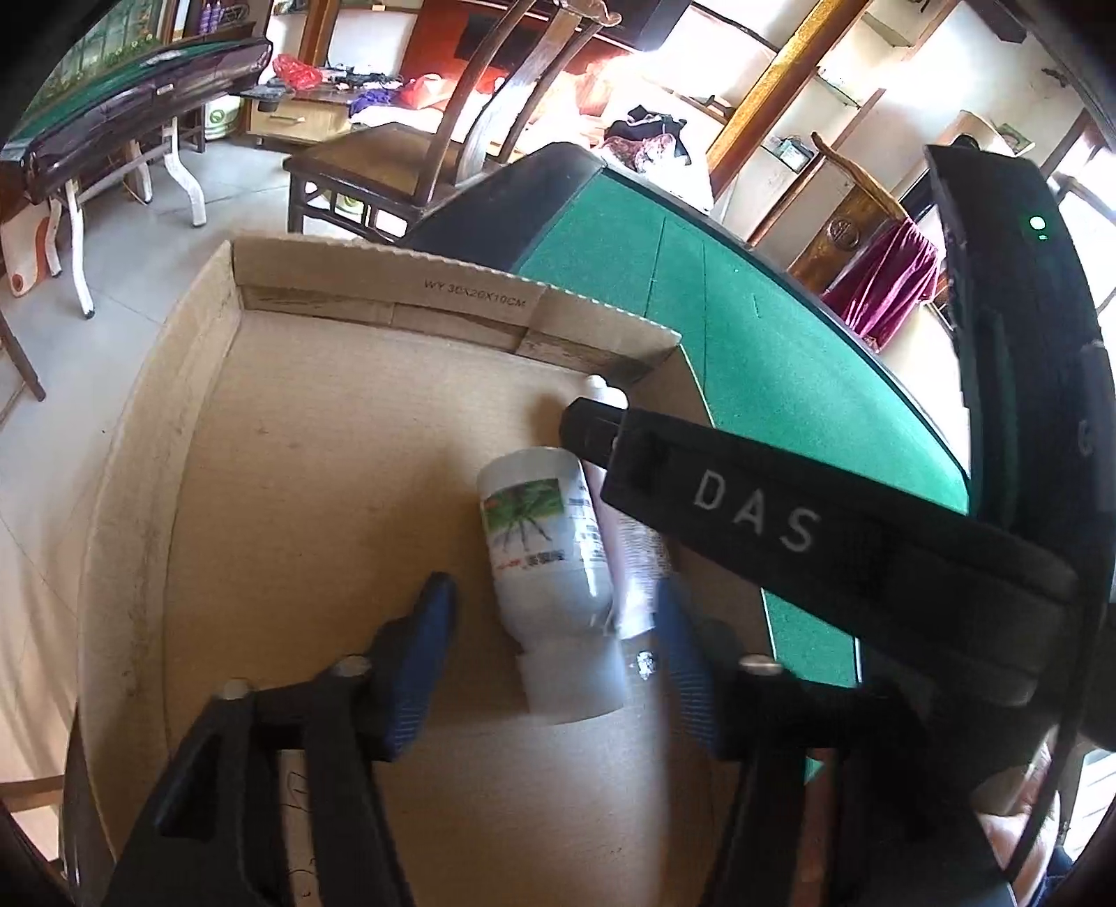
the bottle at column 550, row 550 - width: 3cm.
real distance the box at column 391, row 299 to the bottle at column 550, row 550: 11cm.
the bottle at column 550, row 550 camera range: 11cm.
